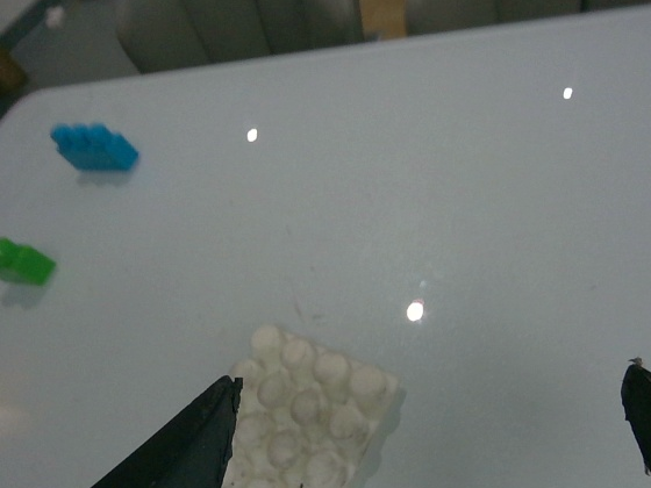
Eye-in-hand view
The depth at the block at pixel column 94, row 149 is 59.1 centimeters.
The block at pixel column 94, row 149 has a width of 9.4 centimeters.
